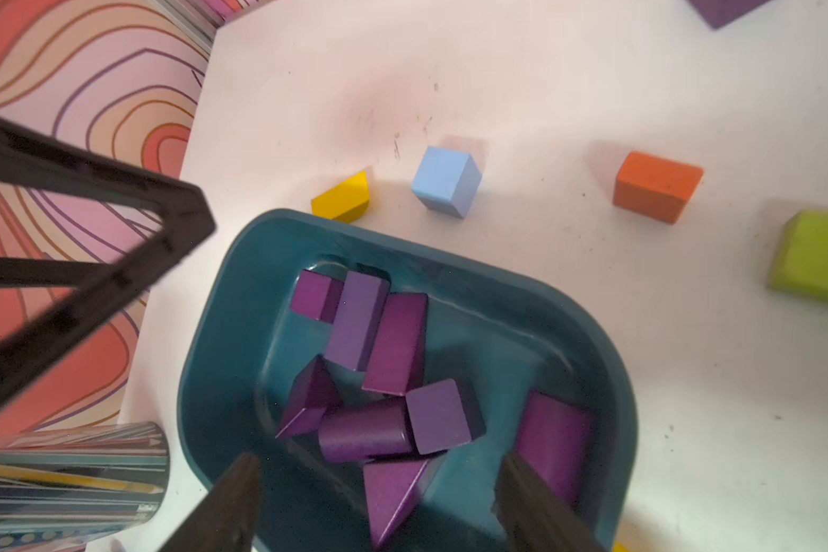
Q1. From the camera's view, which of the two is not the rightmost: the blue cube @ x=445, y=185 or the orange block @ x=657, y=183?
A1. The blue cube.

Q2. Turn the picture a full 360 degrees. Is the purple brick @ x=399, y=349 now to the right or left of the orange block @ x=657, y=183?
A2. Left.

Q3. In a NumPy image array indexed as img[row, col] with row 0 at the top, is the row index of the orange block @ x=657, y=183 larger than that of the purple brick @ x=399, y=349?
A3. No.

